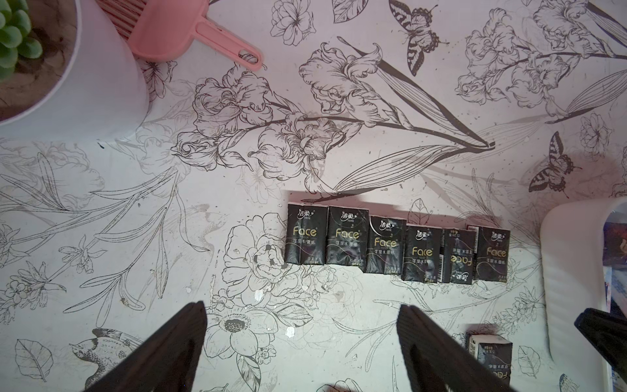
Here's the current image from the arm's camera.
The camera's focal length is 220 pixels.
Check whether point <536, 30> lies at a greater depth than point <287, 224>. Yes.
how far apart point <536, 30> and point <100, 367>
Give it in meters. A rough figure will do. 0.67 meters.
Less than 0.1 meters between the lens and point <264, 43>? No.
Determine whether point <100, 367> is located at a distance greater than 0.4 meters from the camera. No.
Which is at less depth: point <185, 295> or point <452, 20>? Point <185, 295>.
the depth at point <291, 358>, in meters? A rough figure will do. 0.26 meters.
